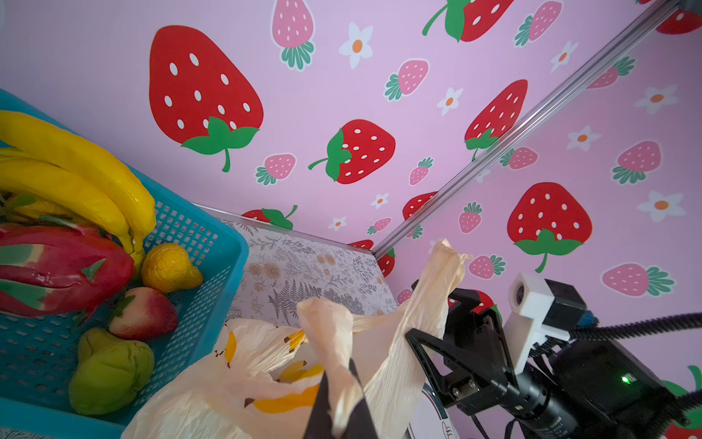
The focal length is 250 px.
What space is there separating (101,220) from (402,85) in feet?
1.769

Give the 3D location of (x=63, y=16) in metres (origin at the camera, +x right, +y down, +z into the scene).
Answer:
(-0.325, -0.236, 0.288)

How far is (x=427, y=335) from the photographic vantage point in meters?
0.238

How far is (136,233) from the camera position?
12.62 inches

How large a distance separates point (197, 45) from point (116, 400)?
16.54 inches

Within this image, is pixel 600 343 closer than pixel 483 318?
Yes

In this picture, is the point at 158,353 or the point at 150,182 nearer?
the point at 158,353

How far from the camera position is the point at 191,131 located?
1.408 ft

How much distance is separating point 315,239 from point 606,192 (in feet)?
2.395

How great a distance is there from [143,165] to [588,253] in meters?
0.964

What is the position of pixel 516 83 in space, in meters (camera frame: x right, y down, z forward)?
(0.437, -0.340, 0.608)

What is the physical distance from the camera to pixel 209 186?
0.518m

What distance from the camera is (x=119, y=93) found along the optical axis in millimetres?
356

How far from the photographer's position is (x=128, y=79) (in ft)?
1.147

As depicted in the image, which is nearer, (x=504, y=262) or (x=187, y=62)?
(x=187, y=62)

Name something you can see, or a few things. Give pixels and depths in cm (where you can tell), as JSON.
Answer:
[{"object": "yellow pear", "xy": [167, 268], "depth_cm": 33.7}, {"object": "basket", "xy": [218, 243], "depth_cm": 39.4}, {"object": "plastic bag", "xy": [227, 379]}, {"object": "dragon fruit", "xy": [57, 266], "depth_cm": 23.7}, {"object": "green pear", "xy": [108, 374], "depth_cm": 24.0}, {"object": "strawberry", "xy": [146, 314], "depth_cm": 29.9}]

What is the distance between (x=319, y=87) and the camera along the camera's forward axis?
1.492ft

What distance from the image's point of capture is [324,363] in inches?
3.42
